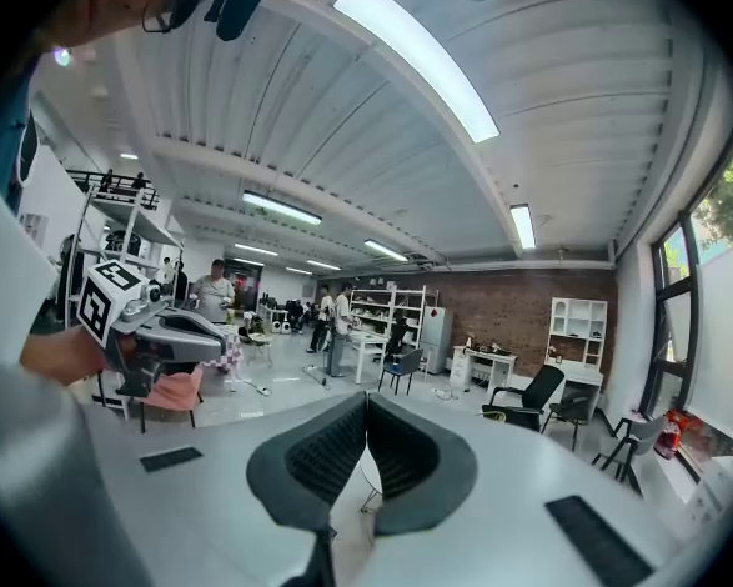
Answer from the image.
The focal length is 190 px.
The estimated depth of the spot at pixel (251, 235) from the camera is 5.29 m.
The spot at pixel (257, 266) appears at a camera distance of 6.77 m.
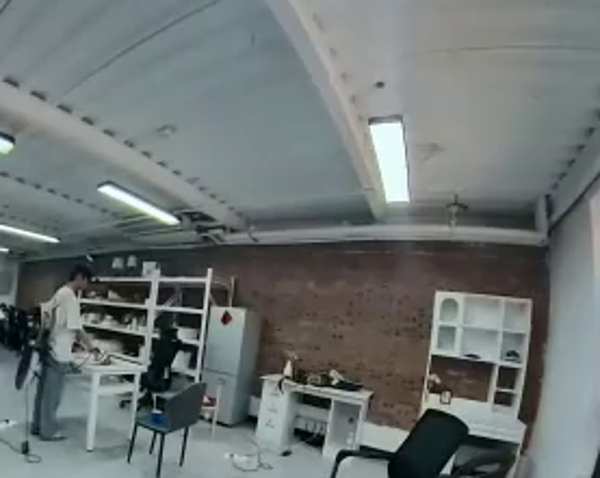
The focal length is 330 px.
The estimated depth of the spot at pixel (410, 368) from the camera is 4.09 m.
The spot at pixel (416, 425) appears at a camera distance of 1.99 m.
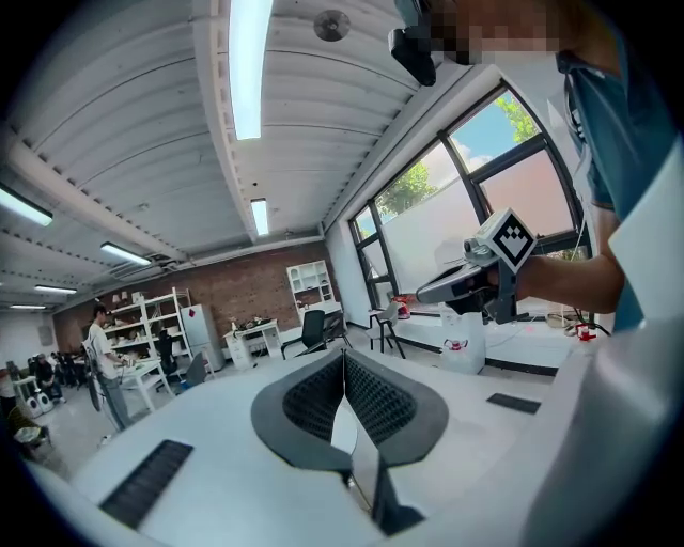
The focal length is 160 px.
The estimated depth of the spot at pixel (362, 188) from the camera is 2.79 m.
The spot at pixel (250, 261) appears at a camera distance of 4.14 m.
